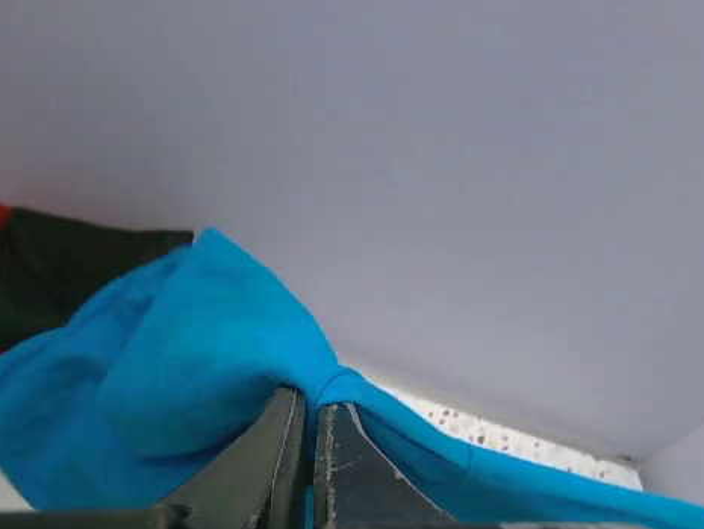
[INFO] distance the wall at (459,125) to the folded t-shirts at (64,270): 461mm
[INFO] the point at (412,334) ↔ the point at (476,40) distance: 425mm
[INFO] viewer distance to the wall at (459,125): 674mm
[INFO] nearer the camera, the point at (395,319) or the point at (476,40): The point at (476,40)
